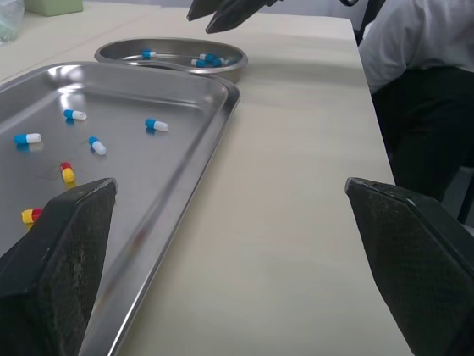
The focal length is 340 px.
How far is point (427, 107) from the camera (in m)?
0.801
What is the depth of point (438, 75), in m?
0.802
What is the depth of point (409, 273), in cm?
7.3
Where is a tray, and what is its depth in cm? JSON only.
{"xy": [178, 52], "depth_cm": 43.7}
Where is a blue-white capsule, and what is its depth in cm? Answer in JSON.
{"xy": [21, 139], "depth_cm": 26.0}
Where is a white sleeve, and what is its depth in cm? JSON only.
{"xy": [388, 48], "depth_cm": 84.0}
